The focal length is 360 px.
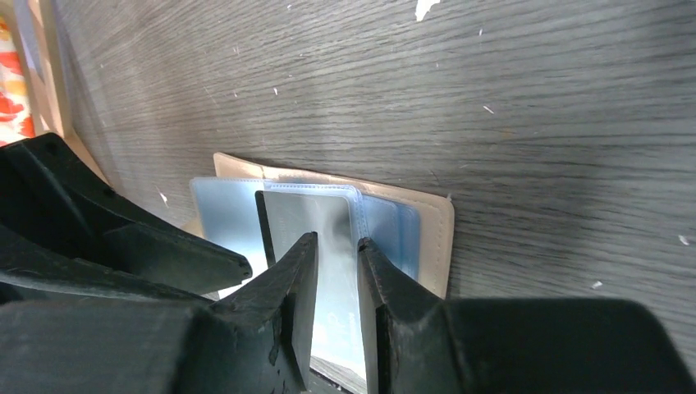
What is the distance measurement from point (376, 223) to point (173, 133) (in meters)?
0.183

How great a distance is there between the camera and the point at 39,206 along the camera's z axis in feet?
0.538

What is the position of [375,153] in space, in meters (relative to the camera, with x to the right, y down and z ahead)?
(0.012, -0.019, 0.138)

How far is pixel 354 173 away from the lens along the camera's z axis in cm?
14.9

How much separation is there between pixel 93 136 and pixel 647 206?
472mm

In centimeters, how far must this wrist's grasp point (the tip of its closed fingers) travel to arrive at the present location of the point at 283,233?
4.1

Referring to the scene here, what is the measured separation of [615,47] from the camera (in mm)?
81

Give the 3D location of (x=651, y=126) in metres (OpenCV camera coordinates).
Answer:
(0.071, -0.017, 0.082)

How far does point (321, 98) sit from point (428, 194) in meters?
0.060

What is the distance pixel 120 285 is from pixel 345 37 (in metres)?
0.129

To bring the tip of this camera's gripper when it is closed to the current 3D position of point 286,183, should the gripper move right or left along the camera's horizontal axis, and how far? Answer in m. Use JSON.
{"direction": "left", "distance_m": 0.026}

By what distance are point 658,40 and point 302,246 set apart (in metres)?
0.110

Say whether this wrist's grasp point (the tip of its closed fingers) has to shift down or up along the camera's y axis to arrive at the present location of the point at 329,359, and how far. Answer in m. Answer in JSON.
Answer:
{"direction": "down", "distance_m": 0.071}

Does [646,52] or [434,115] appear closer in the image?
[646,52]

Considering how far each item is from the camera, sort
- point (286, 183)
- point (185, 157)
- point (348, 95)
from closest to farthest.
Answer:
point (348, 95), point (286, 183), point (185, 157)

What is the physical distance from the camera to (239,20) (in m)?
0.166

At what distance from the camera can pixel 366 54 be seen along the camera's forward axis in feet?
0.414

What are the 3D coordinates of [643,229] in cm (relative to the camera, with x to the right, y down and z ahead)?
(7.6, 0.7, 8.9)

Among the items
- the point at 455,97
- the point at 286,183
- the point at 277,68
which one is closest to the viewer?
the point at 455,97

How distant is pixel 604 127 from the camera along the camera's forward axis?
0.088 metres

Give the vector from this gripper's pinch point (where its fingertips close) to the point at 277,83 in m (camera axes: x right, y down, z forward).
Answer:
(-0.028, -0.072, 0.014)

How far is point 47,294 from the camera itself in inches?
5.31

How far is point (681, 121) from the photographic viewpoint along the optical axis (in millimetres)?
78

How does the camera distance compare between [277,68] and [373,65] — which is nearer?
[373,65]

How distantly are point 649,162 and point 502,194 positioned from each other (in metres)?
0.036

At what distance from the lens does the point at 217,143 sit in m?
0.216

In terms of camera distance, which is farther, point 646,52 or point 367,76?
point 367,76
